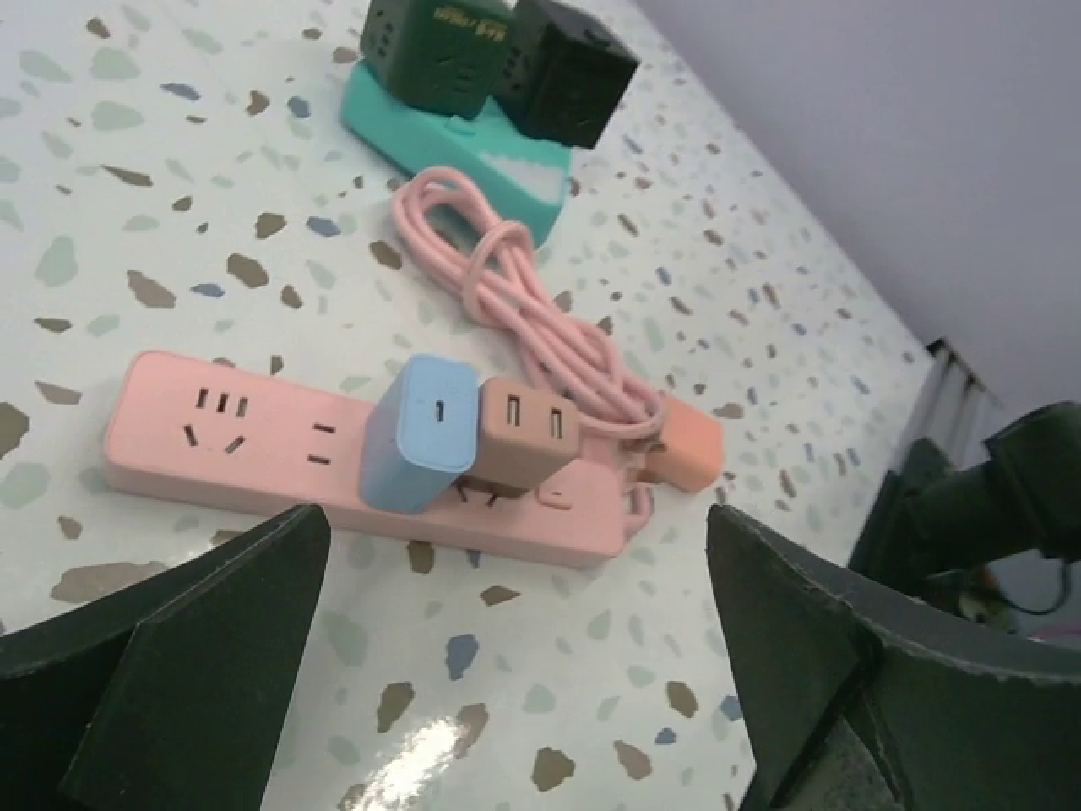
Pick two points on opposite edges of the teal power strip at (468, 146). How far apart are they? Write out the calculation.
Physical size ≈ 13.3 cm
Opposite edges: (344, 83), (567, 197)
Size in pixels = √((567 − 344)² + (197 − 83)²) = 250 px
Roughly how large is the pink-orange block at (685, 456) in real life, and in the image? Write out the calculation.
Physical size ≈ 4.4 cm
Opposite edges: (676, 486), (701, 410)
Size in pixels = √((701 − 676)² + (486 − 410)²) = 80 px
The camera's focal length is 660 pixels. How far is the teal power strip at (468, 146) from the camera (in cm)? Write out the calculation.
Depth = focal length × physical size / size in pixels = 660 × 13.3 / 250 = 35.1 cm
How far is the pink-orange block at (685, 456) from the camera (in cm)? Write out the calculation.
Depth = focal length × physical size / size in pixels = 660 × 4.4 / 80 = 36.3 cm
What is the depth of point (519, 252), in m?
0.33
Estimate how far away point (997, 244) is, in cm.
62.5
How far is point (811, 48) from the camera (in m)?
0.64
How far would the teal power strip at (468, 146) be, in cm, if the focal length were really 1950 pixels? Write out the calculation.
Depth = focal length × physical size / size in pixels = 1950 × 13.3 / 250 = 103.7 cm
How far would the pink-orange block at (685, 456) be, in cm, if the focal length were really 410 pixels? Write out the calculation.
Depth = focal length × physical size / size in pixels = 410 × 4.4 / 80 = 22.6 cm
